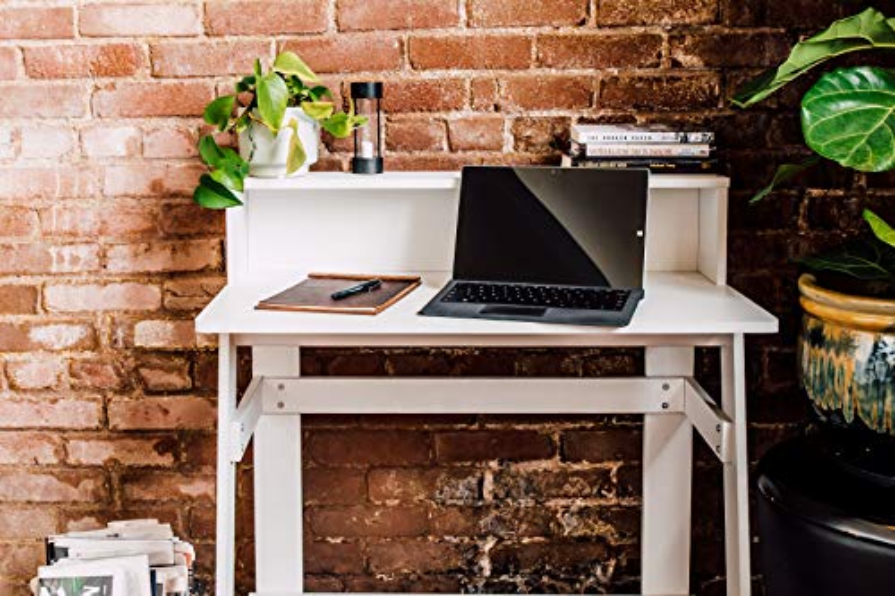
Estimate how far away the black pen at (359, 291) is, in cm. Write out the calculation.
Edges: (330, 298), (381, 281)
Real span across the view ~ 9.4 cm
Span in pixels = sqrt((381 - 330)**2 + (298 - 281)**2) = 54 px
Focal length ~ 1080 px
Depth = focal length * real span / span in pixels = 1080 * 9.4 / 54 = 188.0 cm
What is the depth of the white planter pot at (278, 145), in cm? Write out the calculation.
Edges: (238, 142), (320, 142)
Real span across the view ~ 15.1 cm
Span in pixels = 320 - 238 = 82 px
Depth = focal length * real span / span in pixels = 1080 * 15.1 / 82 = 198.9 cm
